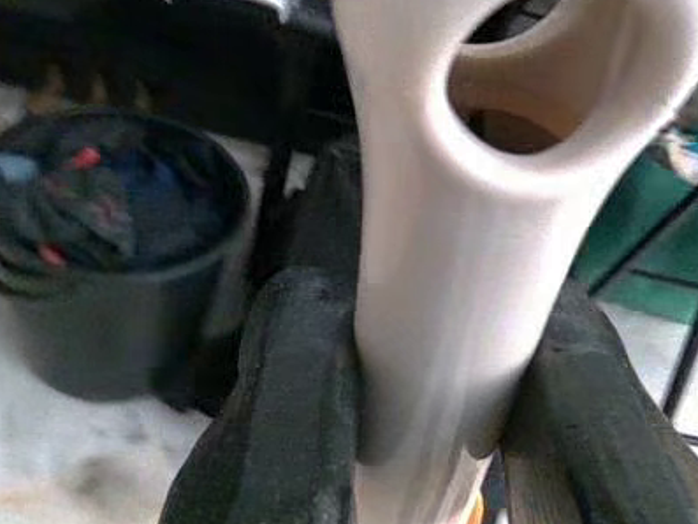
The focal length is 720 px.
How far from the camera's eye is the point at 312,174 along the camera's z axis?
3.089ft

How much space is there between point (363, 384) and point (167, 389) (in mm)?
873

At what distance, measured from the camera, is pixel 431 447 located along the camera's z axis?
0.084 meters

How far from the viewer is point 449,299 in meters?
0.068

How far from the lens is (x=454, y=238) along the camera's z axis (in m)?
0.063

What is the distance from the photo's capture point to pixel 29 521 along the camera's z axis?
0.780 m

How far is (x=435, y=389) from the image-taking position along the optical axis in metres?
0.076

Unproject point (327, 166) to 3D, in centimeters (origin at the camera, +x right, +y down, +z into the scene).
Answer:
(-2.7, -12.4, 93.6)

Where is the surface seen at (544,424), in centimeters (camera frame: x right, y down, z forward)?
(1.9, 1.6, 6.8)

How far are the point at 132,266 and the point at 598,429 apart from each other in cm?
72.7

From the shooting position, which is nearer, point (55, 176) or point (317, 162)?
point (55, 176)

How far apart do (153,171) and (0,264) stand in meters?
0.188

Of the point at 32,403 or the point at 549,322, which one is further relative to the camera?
the point at 32,403

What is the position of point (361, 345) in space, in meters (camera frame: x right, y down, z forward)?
(0.001, 0.009, 0.080)

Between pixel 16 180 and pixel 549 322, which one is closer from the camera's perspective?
pixel 549 322

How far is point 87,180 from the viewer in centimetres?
77.9

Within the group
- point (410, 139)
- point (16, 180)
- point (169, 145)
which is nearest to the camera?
point (410, 139)

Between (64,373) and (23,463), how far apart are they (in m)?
0.110

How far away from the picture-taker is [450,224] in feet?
0.205

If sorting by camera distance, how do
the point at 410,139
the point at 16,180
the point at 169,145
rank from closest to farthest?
the point at 410,139, the point at 16,180, the point at 169,145

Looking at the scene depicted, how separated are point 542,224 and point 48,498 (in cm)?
86.5

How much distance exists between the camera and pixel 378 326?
75 millimetres

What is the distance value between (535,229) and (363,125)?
18 millimetres
